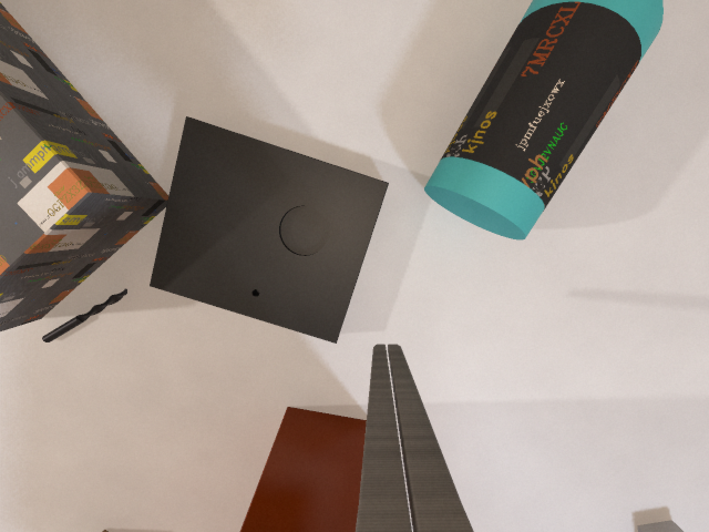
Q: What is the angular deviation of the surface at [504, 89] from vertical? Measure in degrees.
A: 38 degrees
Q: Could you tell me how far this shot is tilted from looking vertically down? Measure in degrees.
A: 9 degrees
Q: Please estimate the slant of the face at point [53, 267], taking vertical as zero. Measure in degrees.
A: 0 degrees
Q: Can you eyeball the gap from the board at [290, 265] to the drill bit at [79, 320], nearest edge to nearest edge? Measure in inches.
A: 1.0 inches
